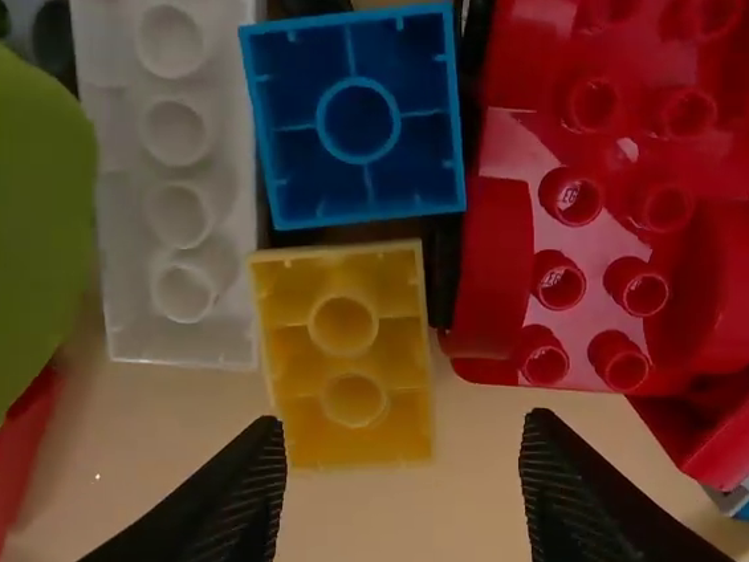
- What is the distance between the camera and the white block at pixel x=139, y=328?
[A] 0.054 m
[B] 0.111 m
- [B] 0.111 m
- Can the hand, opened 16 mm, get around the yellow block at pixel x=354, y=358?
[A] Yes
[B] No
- [B] No
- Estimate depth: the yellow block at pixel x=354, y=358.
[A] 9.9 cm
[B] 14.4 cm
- [A] 9.9 cm
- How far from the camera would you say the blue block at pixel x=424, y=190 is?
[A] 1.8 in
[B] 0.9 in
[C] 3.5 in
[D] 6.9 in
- [C] 3.5 in
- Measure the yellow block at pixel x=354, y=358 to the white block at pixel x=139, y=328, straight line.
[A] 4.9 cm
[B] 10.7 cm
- [A] 4.9 cm
